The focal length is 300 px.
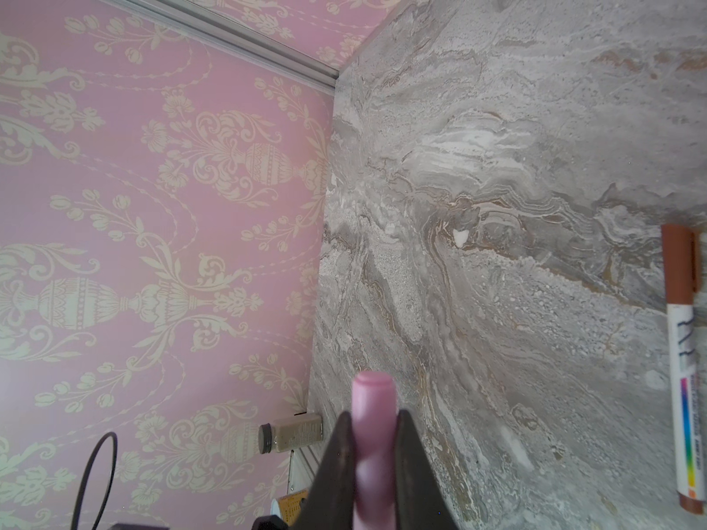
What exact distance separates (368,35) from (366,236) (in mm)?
358

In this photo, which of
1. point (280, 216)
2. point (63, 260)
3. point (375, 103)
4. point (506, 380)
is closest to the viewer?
point (506, 380)

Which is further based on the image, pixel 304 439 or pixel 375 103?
pixel 304 439

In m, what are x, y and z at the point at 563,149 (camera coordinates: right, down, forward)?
(0.162, -0.083, 0.218)

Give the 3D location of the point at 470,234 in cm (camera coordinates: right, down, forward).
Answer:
(11.9, -2.9, 29.2)

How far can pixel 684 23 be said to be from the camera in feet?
0.528

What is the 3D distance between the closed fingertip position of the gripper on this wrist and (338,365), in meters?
0.450

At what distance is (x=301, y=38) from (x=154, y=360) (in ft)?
2.086

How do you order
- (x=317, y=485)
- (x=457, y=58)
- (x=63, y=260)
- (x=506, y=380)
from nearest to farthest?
(x=317, y=485) < (x=506, y=380) < (x=457, y=58) < (x=63, y=260)

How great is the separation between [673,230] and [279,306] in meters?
0.634

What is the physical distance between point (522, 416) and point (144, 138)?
0.672 meters

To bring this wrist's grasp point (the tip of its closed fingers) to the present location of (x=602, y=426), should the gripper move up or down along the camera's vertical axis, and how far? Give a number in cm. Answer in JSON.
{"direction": "down", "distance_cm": 5.0}

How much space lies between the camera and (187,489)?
621 mm

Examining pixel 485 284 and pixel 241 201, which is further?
pixel 241 201

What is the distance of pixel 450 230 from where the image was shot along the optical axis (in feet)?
1.038

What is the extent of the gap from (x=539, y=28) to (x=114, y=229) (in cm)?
65.0

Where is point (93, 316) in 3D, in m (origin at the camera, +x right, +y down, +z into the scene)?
(-0.436, 0.080, 0.532)

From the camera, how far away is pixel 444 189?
0.327 meters

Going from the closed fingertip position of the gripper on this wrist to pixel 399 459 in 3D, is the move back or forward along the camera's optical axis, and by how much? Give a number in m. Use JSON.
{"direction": "back", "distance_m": 0.022}

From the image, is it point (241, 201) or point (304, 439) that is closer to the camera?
point (304, 439)

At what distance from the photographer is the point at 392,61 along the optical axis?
1.447 feet

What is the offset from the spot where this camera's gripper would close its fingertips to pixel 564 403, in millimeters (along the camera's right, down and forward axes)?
(147, 45, 112)

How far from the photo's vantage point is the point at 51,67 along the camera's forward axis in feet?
1.585

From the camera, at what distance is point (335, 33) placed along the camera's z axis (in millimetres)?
556

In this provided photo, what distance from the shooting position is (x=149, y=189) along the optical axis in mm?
552

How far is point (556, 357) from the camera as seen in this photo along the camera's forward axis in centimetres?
21.4

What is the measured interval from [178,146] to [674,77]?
66.0cm
